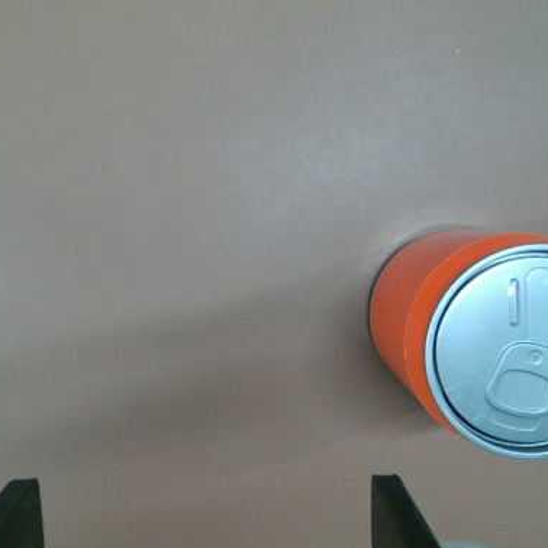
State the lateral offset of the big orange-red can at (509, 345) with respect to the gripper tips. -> 21.4 centimeters to the right
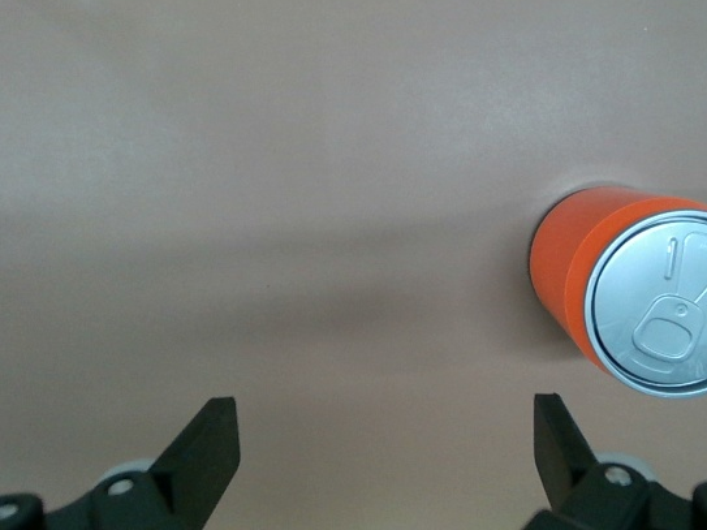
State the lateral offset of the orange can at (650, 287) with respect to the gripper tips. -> 21.0 centimeters to the right
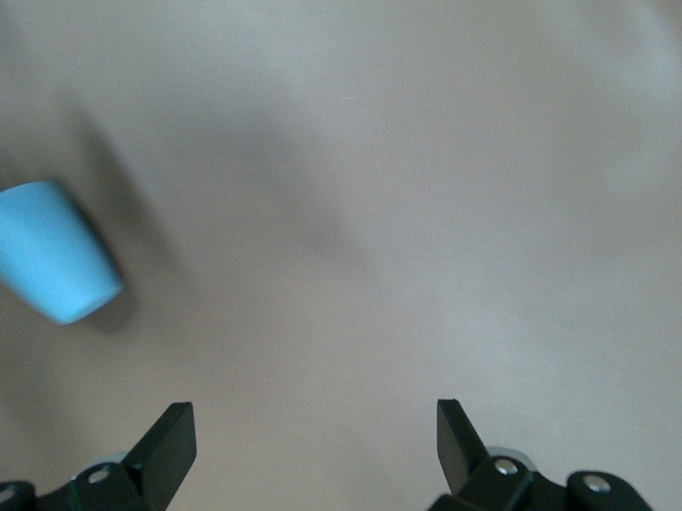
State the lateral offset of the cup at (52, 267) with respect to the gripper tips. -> 21.6 centimeters to the left
